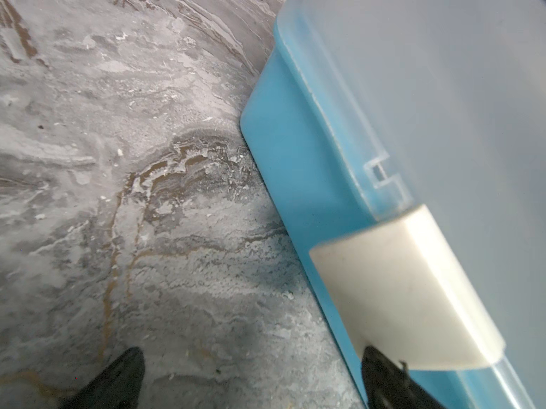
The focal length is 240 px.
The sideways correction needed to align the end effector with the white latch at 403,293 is 2.0 inches to the right.
